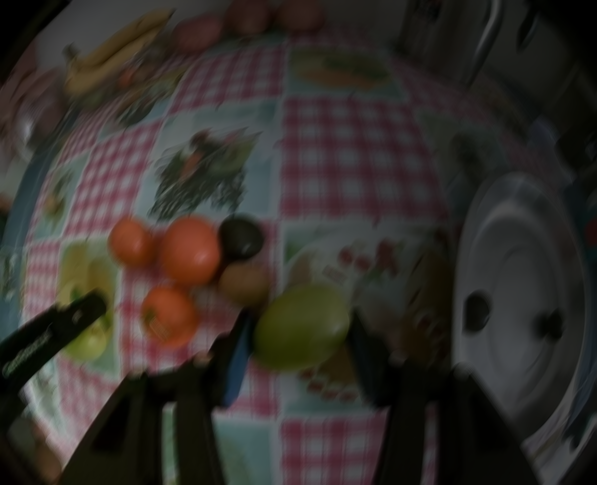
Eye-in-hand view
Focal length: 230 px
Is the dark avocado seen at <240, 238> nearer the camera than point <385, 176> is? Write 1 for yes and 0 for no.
1

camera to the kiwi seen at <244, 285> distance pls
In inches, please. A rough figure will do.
4 inches

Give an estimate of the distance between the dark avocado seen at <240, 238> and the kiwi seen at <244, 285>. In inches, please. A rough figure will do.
1 inch

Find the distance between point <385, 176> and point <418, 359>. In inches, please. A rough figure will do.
5 inches

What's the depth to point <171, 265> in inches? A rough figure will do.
4 inches

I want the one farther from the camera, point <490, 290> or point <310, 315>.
point <490, 290>

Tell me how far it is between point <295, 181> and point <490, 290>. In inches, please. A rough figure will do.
7 inches

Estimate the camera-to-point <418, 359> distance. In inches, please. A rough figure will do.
5 inches

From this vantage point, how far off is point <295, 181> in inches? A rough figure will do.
6 inches

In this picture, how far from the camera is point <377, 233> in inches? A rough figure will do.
5 inches

